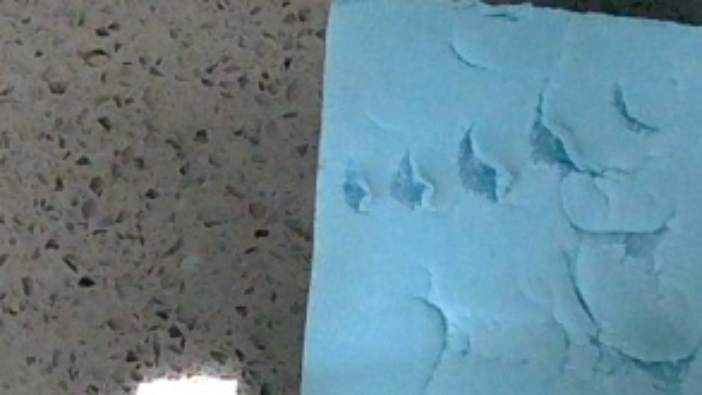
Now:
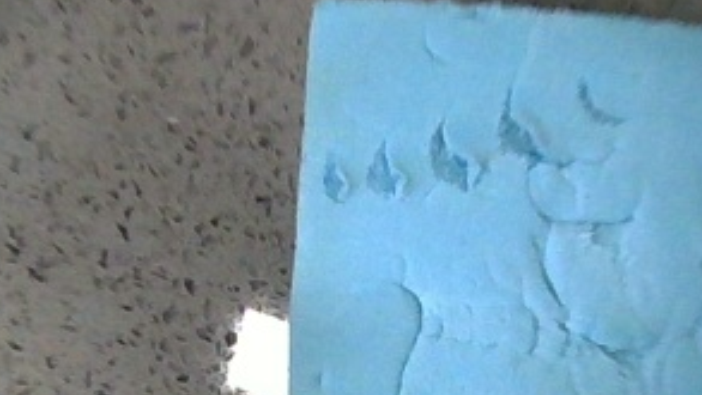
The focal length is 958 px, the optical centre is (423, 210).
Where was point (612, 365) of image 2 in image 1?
moved
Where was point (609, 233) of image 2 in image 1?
moved
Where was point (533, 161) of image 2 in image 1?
moved
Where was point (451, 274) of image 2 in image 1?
moved
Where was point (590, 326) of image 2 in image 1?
moved
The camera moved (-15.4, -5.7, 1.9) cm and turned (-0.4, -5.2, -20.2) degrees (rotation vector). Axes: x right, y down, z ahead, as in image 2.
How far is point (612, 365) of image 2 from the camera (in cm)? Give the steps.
Same point in image 1: it moved, so can't triangulate
Depth by eye ~ 10.0 cm
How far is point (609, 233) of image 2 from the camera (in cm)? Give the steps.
Same point in image 1: it moved, so can't triangulate
Depth by eye ~ 10.1 cm
